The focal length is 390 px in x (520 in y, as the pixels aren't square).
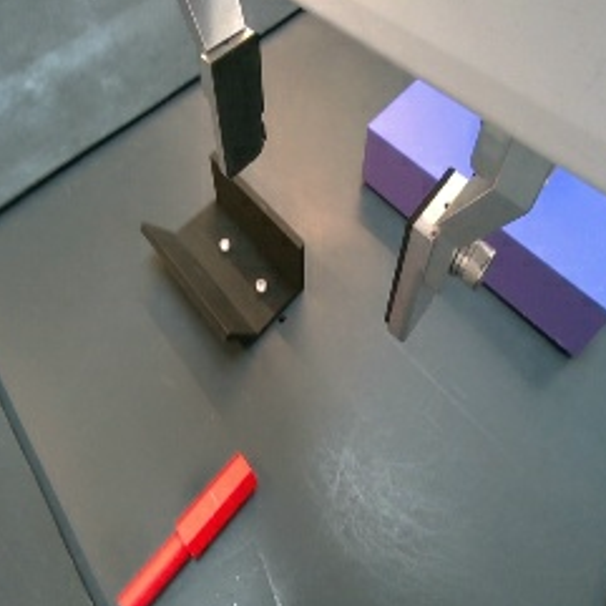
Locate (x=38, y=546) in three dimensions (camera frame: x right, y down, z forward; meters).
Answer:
(-0.171, 0.118, 0.247)

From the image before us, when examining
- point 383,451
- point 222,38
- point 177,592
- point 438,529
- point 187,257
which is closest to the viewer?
point 222,38

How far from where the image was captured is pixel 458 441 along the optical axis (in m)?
0.301

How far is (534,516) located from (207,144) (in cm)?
40.3

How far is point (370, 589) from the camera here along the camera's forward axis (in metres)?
0.257

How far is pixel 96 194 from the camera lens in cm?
40.7

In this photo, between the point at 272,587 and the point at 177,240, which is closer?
the point at 272,587

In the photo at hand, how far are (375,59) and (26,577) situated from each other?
53.4cm

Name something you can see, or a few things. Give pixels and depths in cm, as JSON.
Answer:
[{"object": "fixture", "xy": [232, 267], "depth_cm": 36.0}]

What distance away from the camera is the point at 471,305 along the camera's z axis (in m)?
0.355

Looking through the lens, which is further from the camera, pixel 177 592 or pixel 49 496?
pixel 49 496

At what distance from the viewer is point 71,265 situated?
0.367 m

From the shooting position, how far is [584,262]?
0.308 metres

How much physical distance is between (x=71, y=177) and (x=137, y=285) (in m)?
0.145

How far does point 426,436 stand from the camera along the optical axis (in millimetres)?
302

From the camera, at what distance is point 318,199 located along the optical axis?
0.408 meters

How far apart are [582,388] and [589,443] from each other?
3.6cm

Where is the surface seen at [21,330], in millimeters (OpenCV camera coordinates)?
(-247, 18, 336)
